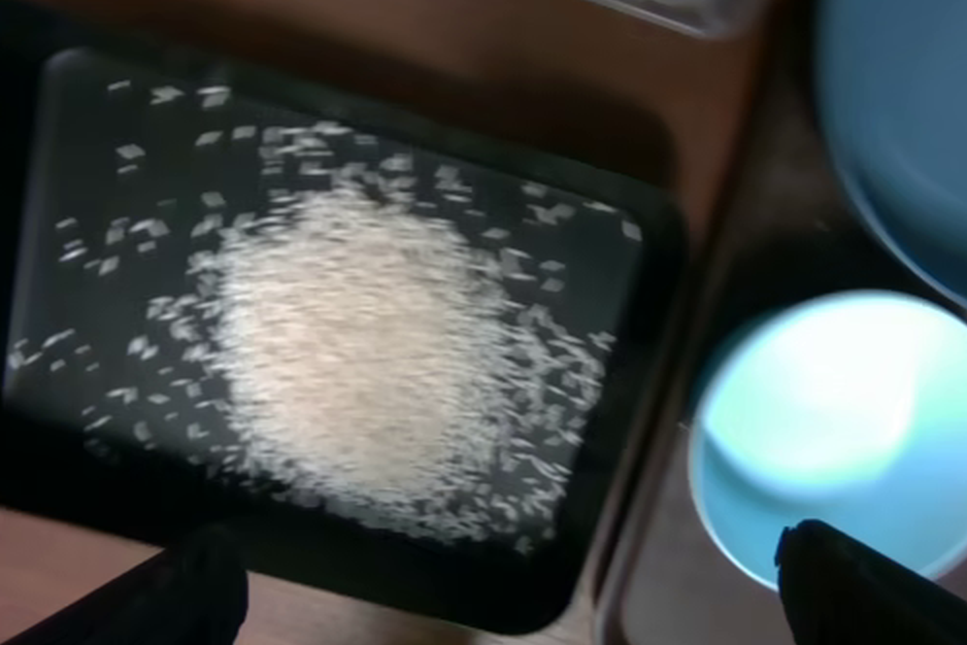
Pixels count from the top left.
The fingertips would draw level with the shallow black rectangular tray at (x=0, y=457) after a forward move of 144 mm.
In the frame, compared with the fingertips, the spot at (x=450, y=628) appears lower.
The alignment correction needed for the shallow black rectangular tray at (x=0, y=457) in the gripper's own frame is 216 mm to the left and 92 mm down.
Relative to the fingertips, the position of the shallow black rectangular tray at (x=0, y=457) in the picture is higher.
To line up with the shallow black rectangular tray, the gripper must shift left.
